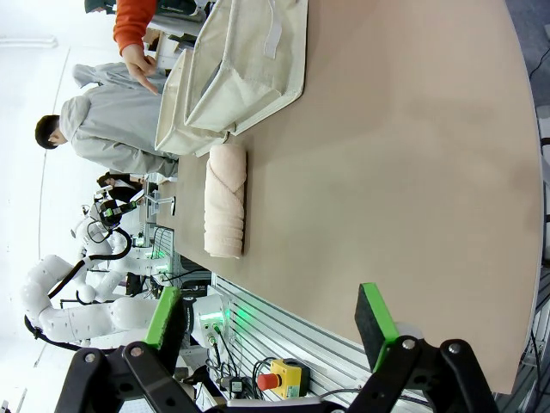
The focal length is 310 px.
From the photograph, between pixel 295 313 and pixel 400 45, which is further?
pixel 295 313

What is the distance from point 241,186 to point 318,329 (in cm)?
33.0

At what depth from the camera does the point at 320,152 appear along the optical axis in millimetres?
398

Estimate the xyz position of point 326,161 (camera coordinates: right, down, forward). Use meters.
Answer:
(0.064, -0.065, 0.388)

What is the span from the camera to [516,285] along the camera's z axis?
0.18m

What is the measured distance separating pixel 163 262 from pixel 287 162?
1.92m

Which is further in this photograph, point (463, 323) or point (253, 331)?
point (253, 331)

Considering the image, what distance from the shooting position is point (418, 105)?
26.6 centimetres

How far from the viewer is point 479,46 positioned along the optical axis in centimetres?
20.1

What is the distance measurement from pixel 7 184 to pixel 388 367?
556.9 centimetres

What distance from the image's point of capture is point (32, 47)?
3.67 meters

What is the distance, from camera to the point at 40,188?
397.1 cm

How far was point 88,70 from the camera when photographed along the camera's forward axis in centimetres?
214.7

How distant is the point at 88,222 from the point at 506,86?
1.26m

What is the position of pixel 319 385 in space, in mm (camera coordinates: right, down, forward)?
(92, 368, 589)

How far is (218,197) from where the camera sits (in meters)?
0.57

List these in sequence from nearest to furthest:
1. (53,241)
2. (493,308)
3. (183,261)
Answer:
(493,308) → (183,261) → (53,241)

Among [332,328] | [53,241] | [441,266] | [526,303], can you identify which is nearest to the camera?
[526,303]

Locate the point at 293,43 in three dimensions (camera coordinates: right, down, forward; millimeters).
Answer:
(28, -265, 441)

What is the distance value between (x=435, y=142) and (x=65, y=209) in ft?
17.39

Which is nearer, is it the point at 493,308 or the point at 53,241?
the point at 493,308

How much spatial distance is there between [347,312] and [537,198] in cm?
23.5

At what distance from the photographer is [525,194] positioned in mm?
175
